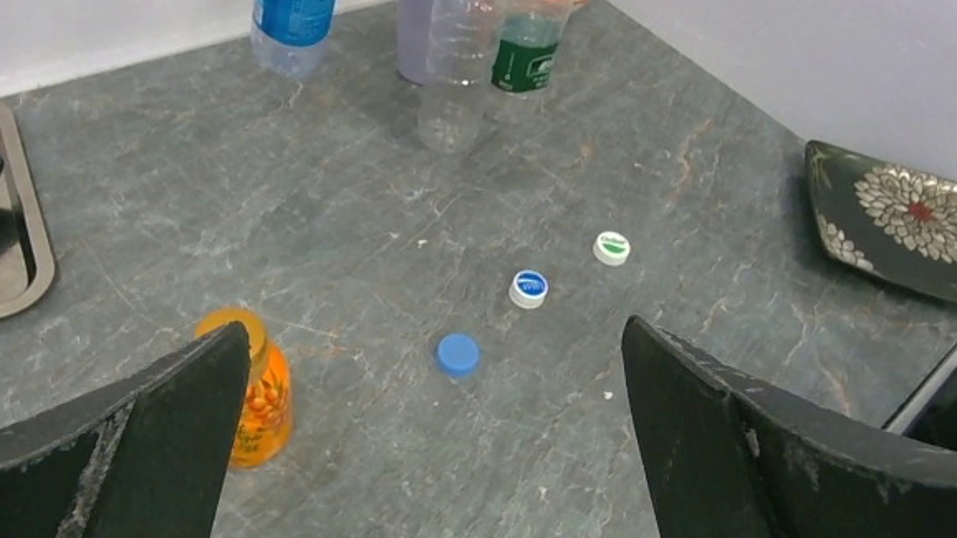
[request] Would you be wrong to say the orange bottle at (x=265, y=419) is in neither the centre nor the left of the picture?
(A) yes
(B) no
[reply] A
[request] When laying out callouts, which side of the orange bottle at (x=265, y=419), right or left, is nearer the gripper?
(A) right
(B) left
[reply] A
